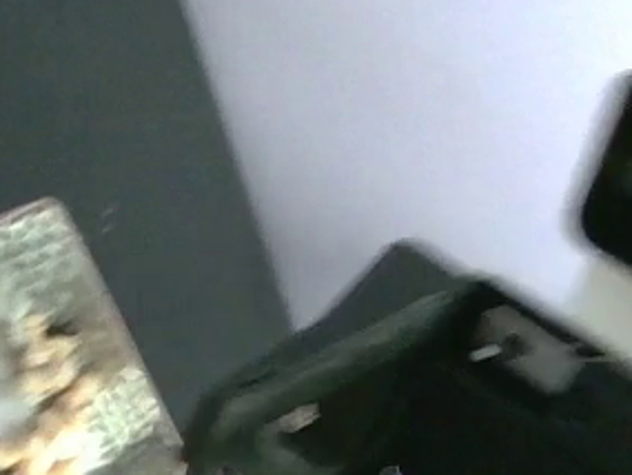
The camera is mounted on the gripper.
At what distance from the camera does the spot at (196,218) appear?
68.1 cm
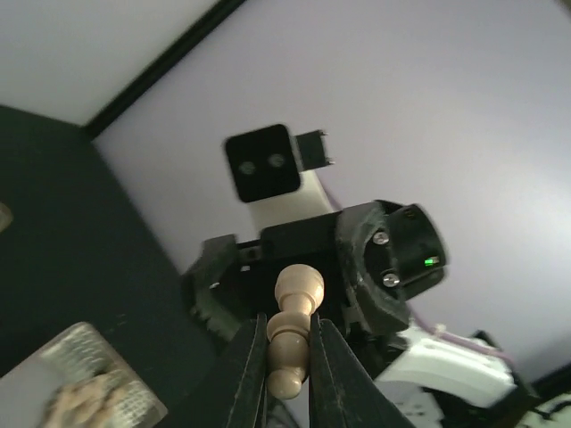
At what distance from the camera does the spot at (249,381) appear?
6.2 cm
